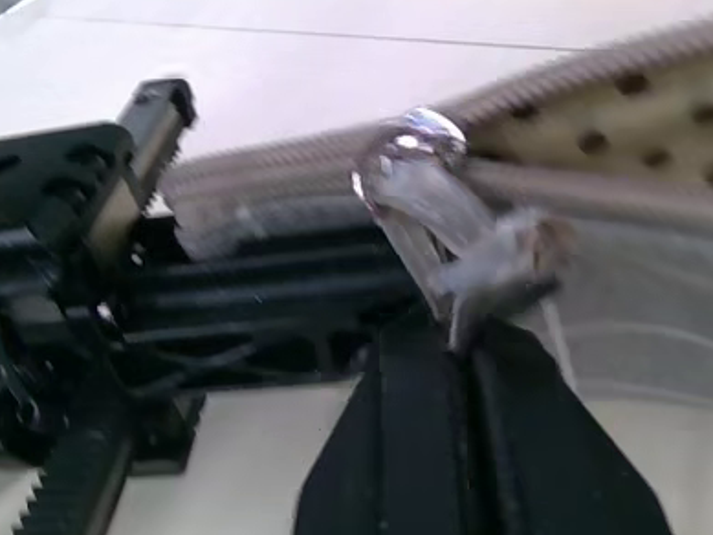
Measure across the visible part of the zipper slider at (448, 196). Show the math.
Physical span ≈ 2.7 cm
Opposite edges: (397, 119), (522, 306)
Span in the image = √((522 - 397)² + (306 - 119)²) = 225 px
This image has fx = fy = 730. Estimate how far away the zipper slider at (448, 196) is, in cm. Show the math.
Distance from the camera = focal length × physical span / span in the image = 730 × 2.7 / 225 = 8.8 cm
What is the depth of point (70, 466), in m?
0.115
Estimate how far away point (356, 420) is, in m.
0.071
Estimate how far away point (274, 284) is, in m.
0.118
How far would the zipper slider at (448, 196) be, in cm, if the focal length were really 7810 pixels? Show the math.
Distance from the camera = focal length × physical span / span in the image = 7810 × 2.7 / 225 = 93.7 cm
